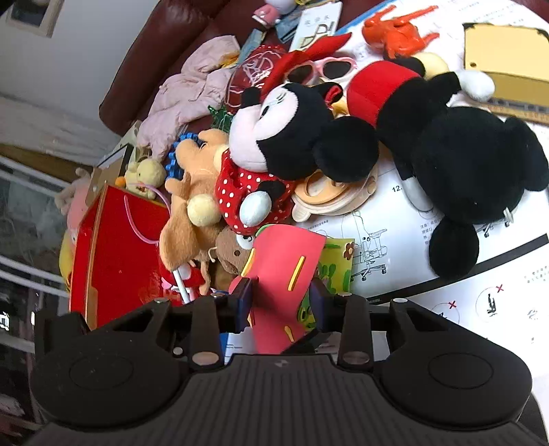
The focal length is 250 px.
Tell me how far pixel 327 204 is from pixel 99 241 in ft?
1.259

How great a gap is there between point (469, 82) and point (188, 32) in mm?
1093

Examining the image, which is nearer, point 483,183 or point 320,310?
point 320,310

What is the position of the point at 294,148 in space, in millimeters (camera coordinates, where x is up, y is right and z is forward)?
(64, 11, 215)

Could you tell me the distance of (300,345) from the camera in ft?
0.547

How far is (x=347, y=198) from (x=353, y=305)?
0.552ft

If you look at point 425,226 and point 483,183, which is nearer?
point 483,183

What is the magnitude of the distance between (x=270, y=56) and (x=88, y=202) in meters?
1.151

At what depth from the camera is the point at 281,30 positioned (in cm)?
59.3

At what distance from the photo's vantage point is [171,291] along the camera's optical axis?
456mm

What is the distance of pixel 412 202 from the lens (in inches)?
8.83

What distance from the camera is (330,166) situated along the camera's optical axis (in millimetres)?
203

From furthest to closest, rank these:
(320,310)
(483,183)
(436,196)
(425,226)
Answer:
(425,226) > (436,196) > (483,183) > (320,310)

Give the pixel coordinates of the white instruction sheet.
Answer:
[394, 213]

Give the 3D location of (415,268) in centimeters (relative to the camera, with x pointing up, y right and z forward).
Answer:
(-4.3, 12.6, 21.7)

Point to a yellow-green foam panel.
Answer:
(336, 260)

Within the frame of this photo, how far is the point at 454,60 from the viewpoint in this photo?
220 millimetres

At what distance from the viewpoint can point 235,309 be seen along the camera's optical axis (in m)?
0.096

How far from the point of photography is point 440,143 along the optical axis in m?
0.150
